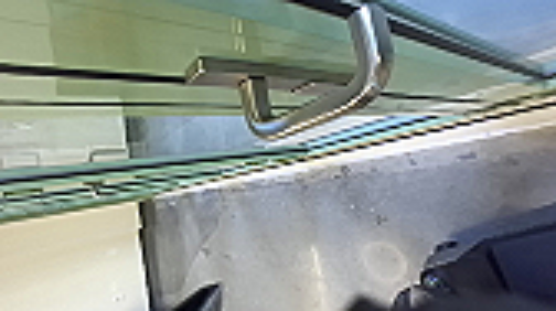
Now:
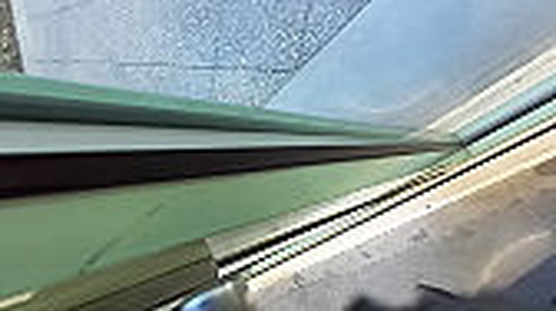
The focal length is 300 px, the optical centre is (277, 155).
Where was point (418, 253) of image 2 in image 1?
[459, 169]
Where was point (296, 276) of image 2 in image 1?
[343, 166]
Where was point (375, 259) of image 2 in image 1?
[419, 167]
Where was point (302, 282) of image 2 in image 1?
[348, 172]
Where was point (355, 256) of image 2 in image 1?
[402, 161]
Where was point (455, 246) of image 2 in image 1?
[494, 170]
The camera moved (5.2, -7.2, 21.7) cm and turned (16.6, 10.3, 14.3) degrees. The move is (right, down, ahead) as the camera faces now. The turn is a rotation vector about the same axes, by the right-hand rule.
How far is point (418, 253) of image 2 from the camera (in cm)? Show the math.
In image 1: (459, 169)
Lens distortion: small
Corrected for the turn = (459, 169) rotated by (-16.6, -10.3, -14.3) degrees = (405, 216)
Shift in y = 216 - 253 = -37 px
Pixels from centre = 216 - 155 = 61 px
Depth = (focal length · move down - pixels from centre · move ahead) / shift = (300 · (-7.2) - 61 · 21.7) / (-37) = (-2160 - 1323.7) / (-37) = -3483.7 / (-37) = 94.2 cm
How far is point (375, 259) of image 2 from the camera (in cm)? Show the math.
In image 1: (419, 167)
Lens distortion: small
Corrected for the turn = (419, 167) rotated by (-16.6, -10.3, -14.3) degrees = (371, 224)
Shift in y = 224 - 259 = -35 px
Pixels from centre = 224 - 155 = 69 px
Depth = (focal length · move down - pixels from centre · move ahead) / shift = (300 · (-7.2) - 69 · 21.7) / (-35) = (-2160 - 1497.3) / (-35) = -3657.3 / (-35) = 104.5 cm
